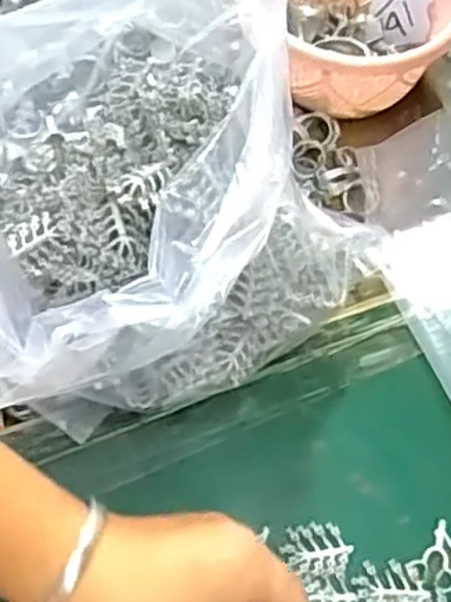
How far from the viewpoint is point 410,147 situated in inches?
20.65

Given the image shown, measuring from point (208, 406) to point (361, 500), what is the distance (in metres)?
0.098

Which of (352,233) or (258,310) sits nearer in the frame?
(258,310)

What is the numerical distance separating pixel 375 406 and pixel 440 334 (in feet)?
0.185

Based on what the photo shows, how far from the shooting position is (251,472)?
430 millimetres

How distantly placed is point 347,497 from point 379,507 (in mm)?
18

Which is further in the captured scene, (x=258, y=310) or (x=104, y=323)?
(x=258, y=310)

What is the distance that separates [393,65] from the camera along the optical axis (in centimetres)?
47.1

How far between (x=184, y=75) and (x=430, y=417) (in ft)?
0.763

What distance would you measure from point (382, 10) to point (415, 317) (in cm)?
22.8

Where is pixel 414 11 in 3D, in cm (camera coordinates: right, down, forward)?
(13.3, -20.4, 54.0)

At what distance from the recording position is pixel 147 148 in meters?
0.394

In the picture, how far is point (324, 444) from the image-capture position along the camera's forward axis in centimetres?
44.0

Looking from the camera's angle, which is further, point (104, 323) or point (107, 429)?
point (107, 429)

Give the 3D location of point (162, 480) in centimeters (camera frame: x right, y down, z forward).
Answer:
(-3.3, 9.5, 42.6)

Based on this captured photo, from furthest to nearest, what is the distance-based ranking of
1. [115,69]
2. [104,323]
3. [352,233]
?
1. [352,233]
2. [115,69]
3. [104,323]

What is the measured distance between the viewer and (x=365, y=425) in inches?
17.48

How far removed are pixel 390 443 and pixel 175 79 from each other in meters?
0.231

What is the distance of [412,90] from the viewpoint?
53.9 cm

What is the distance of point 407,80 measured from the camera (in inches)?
20.17

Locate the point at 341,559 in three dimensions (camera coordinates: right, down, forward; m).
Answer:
(0.060, 0.132, 0.407)

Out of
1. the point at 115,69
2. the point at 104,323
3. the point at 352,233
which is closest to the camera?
the point at 104,323

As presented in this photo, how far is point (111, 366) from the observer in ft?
1.069
